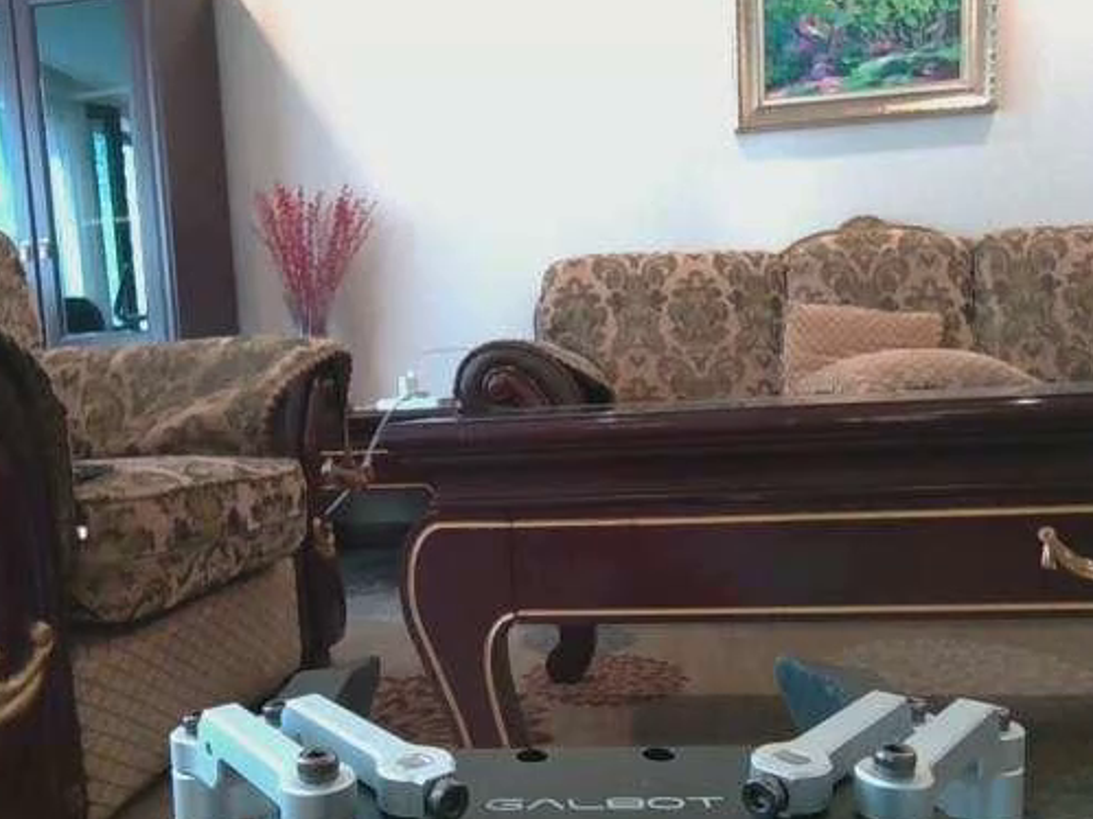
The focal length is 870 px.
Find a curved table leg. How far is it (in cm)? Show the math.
Pixel: (456, 579)
Edge pixels: (412, 636), (506, 629)
Size in the image = sqrt((506 - 412)**2 + (636 - 629)**2) = 94 px
Real size ~ 9.9 cm
Depth = focal length * real size / size in the image = 870 * 9.9 / 94 = 91.6 cm
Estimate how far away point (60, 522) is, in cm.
96.3
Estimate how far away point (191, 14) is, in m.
2.93
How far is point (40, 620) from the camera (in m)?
0.93
